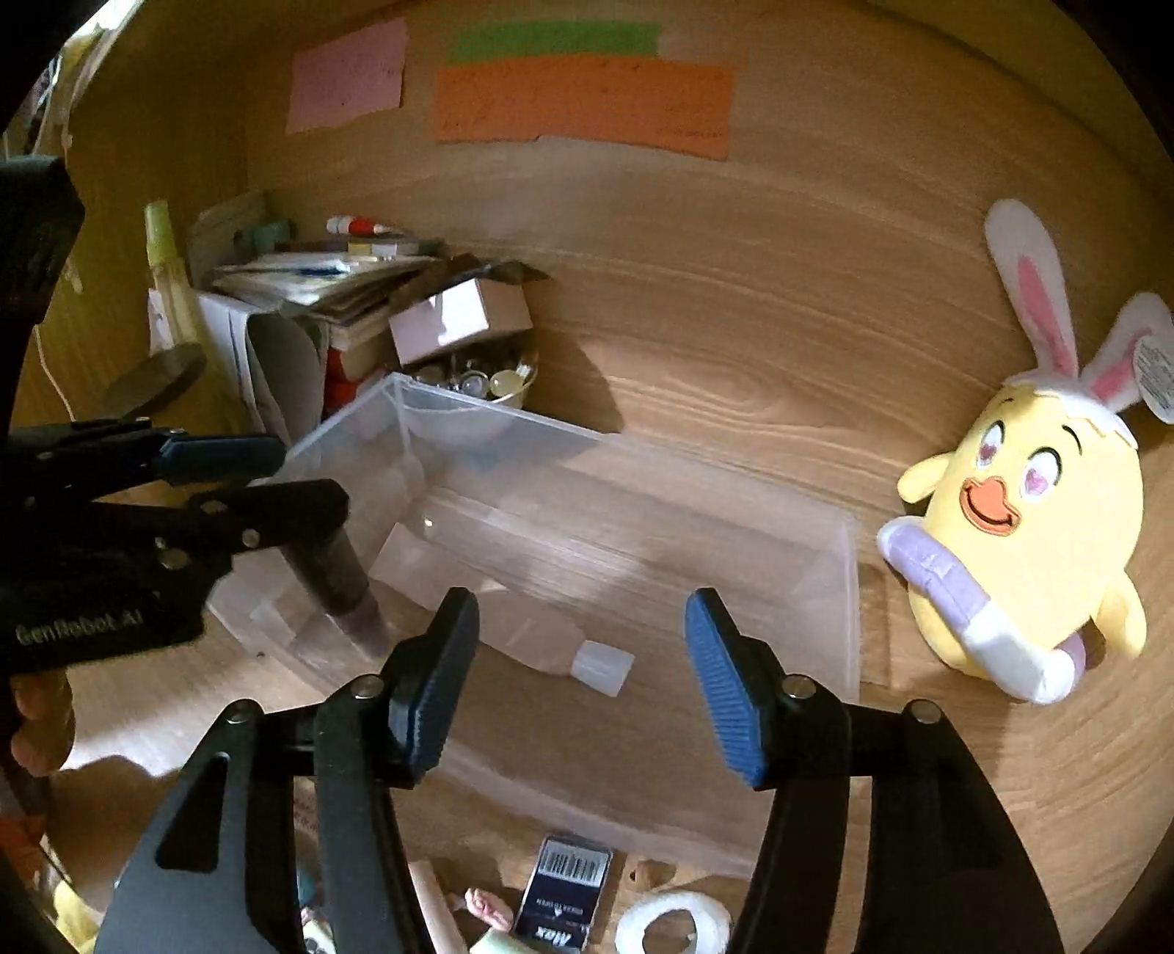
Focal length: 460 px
the white cap at 601,667 measured width: 1 inch
the white cap at 601,667 distance from lens: 7 inches
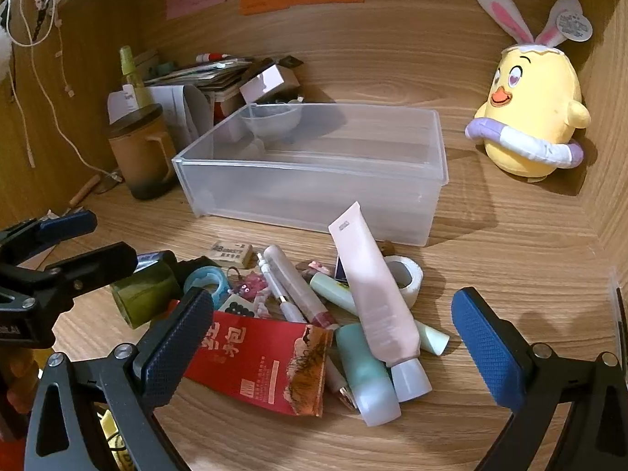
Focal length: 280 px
the red packet at 264,363 distance from lens: 6 inches
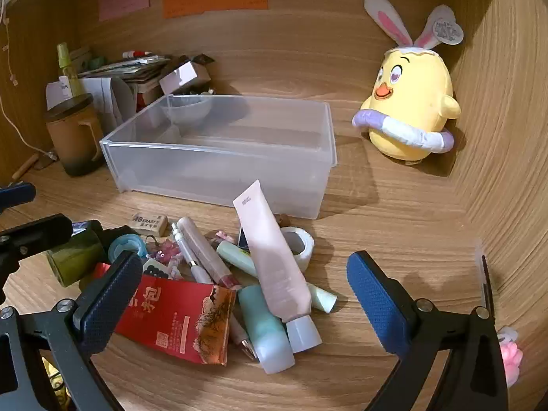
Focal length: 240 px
the red packet at 181,319 distance from lens: 5 inches
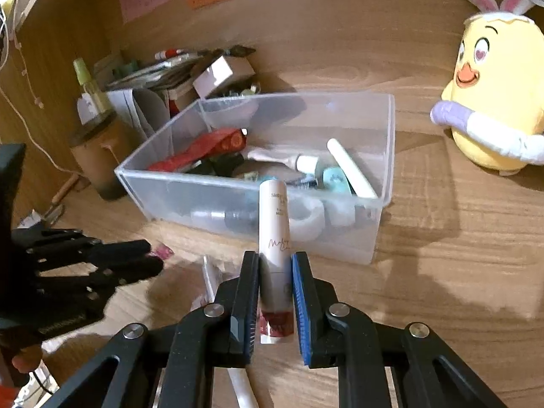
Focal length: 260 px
the white tube at 273,208 distance from lens: 5 inches
